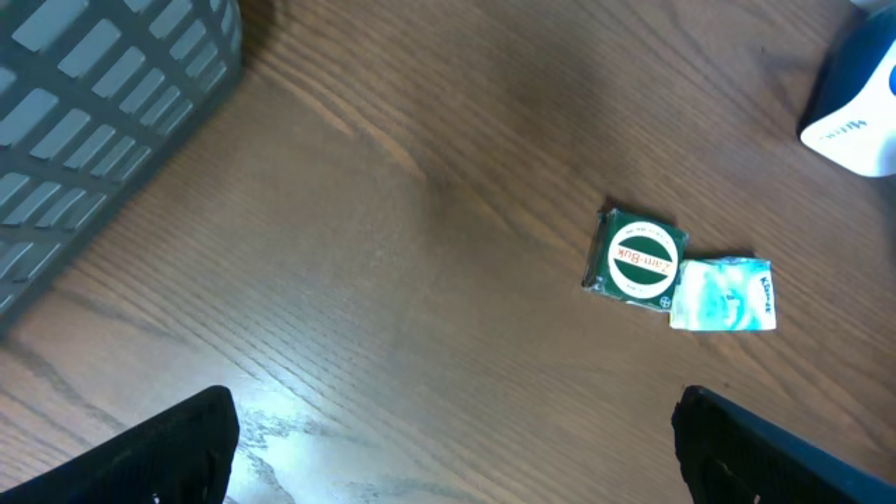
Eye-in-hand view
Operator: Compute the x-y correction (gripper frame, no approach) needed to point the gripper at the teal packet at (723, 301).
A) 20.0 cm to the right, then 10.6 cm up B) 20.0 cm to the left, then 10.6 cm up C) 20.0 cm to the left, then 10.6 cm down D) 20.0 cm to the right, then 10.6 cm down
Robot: D
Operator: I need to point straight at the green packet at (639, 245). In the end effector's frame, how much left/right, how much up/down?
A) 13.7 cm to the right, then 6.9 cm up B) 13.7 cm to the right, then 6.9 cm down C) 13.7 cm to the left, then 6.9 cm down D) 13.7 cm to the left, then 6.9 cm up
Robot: B
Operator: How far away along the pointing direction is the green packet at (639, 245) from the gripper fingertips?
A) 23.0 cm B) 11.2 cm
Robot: A
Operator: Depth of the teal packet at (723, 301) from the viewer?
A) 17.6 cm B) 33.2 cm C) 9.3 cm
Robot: B
